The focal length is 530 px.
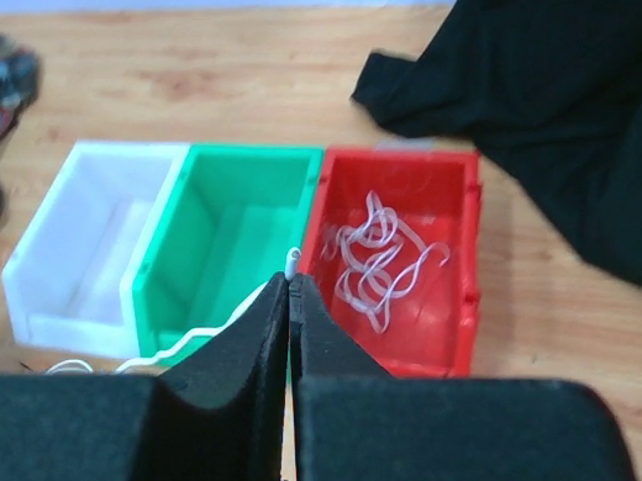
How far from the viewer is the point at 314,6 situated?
664 mm

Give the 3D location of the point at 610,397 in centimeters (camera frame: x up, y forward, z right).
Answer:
(-10.7, 36.6, 19.7)

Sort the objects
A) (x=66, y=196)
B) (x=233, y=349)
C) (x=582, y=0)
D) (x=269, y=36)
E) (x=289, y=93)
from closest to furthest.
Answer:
1. (x=233, y=349)
2. (x=582, y=0)
3. (x=66, y=196)
4. (x=289, y=93)
5. (x=269, y=36)

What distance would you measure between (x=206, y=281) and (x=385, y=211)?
0.169 m

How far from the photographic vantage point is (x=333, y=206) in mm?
423

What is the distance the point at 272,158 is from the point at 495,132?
200 millimetres

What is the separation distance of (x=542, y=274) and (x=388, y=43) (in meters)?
0.324

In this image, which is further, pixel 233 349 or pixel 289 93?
pixel 289 93

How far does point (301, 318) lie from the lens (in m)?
0.106

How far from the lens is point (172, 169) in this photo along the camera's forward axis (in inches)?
17.57

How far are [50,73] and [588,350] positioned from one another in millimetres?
705

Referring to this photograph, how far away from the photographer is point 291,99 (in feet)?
1.906

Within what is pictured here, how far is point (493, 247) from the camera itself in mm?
442

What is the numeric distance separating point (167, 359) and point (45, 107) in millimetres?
431

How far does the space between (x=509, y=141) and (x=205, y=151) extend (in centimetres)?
26.7

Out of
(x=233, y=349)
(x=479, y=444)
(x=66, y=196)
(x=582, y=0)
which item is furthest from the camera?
(x=66, y=196)

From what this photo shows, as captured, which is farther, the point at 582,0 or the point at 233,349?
the point at 582,0

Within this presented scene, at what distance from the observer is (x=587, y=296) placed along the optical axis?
0.405 m

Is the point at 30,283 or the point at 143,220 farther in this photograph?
the point at 143,220

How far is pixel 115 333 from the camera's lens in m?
0.411

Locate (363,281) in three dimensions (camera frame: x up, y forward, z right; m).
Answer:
(-0.033, 0.434, 0.034)

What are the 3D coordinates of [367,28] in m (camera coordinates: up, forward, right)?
(0.252, 0.621, 0.055)

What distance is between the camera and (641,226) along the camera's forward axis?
371mm
